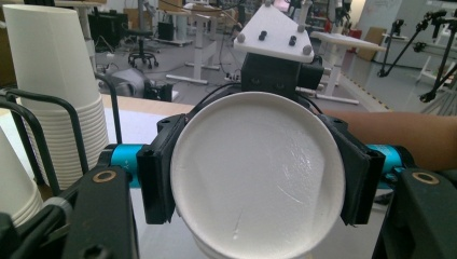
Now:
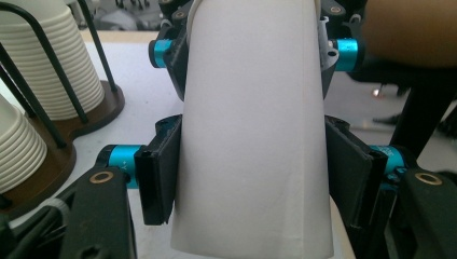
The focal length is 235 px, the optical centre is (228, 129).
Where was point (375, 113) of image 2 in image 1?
hidden
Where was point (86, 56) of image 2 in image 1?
[105, 132]
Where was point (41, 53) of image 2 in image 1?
[69, 133]
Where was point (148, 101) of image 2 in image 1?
hidden
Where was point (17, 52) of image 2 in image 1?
[49, 131]
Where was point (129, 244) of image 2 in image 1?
on the gripper
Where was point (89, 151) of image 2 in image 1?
hidden
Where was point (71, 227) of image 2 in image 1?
on the gripper
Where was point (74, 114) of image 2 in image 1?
hidden
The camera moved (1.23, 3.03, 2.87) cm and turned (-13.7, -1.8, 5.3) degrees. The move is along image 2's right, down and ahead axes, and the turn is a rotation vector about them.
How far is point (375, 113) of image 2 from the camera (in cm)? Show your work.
Match in image 1: hidden, so can't triangulate
Estimated depth ~ 141.1 cm
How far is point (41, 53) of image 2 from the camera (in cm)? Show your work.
Match in image 1: (69, 133)
Lens distortion: small
With the camera's turn undone = (69, 133) rotated by (13.7, 1.8, -5.3) degrees = (75, 91)
Disparity in y = 91 - 53 = 38 px
Pixels from centre = 91 - 129 = -38 px
Depth = (focal length * move down - pixels from centre * move ahead) / disparity = (235 * 3.03 - (-38) * 2.87) / 38 = (712.05 - (-109.06)) / 38 = 821.11 / 38 = 21.6 cm
